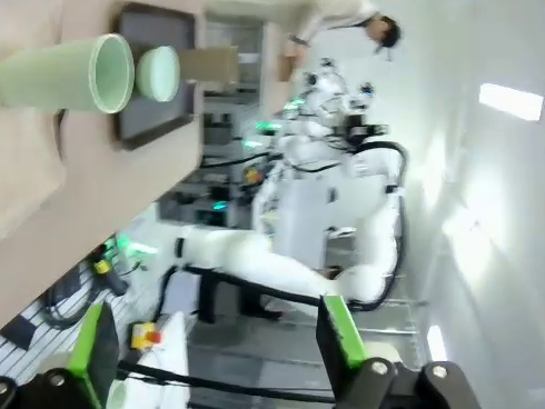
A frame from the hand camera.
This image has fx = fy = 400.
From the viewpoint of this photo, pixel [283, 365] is 3.8 m away.
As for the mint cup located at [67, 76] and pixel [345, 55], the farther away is pixel [345, 55].
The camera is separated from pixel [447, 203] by 4.0 m.
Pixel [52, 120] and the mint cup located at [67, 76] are 0.2 m apart.
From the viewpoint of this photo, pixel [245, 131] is 2.6 m away.
